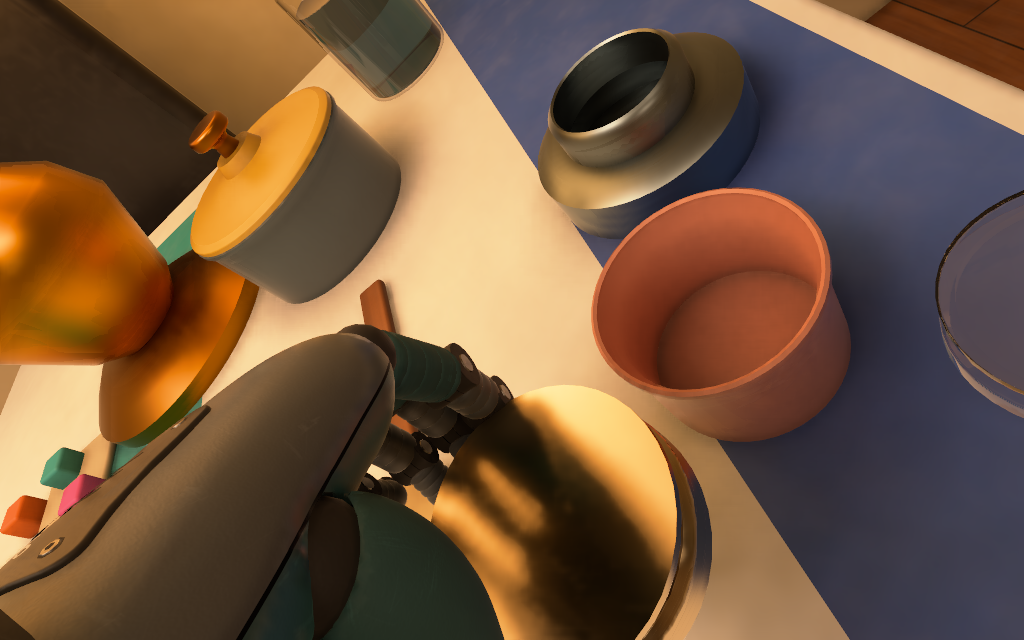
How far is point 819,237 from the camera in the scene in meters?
0.192

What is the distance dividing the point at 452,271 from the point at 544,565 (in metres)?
0.260

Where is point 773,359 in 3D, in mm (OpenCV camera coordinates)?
(81, 12, 182)

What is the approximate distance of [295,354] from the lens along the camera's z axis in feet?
0.396

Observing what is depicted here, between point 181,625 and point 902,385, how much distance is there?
0.226 m

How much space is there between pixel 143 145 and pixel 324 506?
1.013m

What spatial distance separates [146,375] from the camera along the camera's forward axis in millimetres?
533

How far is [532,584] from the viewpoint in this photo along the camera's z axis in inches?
6.37

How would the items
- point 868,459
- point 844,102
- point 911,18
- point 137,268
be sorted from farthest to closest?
point 911,18, point 137,268, point 844,102, point 868,459

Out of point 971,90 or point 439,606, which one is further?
point 971,90

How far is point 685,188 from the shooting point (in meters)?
0.286

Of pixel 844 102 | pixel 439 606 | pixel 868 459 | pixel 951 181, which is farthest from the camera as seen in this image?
pixel 844 102

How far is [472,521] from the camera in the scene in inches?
7.23

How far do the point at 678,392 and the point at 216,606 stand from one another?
0.154 m

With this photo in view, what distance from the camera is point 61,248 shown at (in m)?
0.460

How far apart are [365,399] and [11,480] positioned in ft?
2.855

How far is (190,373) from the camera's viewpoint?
1.706 ft

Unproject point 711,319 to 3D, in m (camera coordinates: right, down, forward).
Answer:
(0.089, 0.000, 0.261)

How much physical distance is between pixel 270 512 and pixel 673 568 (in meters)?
0.101

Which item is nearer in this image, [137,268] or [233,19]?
[137,268]

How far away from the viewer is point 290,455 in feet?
0.307

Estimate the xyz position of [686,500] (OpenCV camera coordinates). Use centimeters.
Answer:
(4.8, 5.0, 16.1)

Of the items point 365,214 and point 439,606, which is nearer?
point 439,606
